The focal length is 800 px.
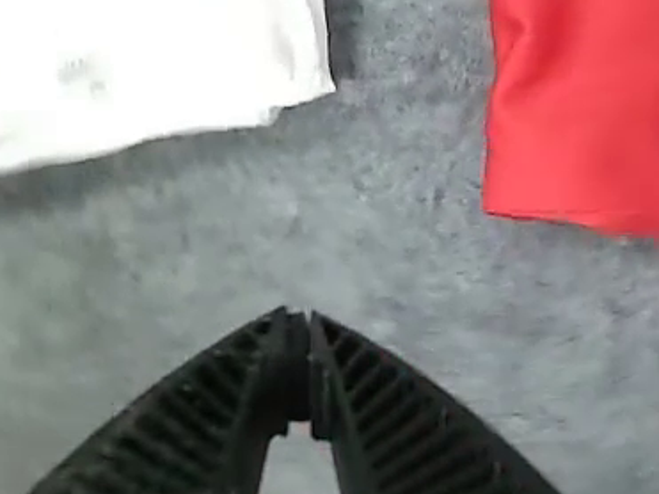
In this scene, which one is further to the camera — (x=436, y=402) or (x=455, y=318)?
(x=455, y=318)

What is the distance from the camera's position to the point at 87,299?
0.935ft

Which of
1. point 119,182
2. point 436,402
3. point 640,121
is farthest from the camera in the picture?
point 119,182

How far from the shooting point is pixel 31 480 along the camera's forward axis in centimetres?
29.9

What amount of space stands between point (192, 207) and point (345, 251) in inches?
2.12

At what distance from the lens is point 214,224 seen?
274mm

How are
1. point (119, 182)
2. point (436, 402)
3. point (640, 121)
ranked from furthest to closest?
point (119, 182)
point (640, 121)
point (436, 402)

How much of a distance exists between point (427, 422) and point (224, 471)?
0.028m

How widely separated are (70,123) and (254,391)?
0.184 meters

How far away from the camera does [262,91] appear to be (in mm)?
249

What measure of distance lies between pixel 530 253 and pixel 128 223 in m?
0.136

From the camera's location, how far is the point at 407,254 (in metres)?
0.268

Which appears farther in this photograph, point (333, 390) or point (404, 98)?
point (404, 98)

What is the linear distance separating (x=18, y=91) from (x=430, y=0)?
0.139m

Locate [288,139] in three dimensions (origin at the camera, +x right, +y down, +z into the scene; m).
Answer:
(-0.013, -0.036, 0.266)

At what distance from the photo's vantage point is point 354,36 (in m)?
0.257

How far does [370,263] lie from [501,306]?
0.046 metres

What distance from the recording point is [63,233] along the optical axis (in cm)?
28.2

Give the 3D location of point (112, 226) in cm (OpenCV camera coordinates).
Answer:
(-7.4, -0.7, 27.9)

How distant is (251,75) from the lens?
250 mm

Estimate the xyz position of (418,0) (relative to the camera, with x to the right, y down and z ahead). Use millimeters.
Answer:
(28, -78, 253)

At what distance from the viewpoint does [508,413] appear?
0.900 feet

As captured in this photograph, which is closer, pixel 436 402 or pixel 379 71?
pixel 436 402
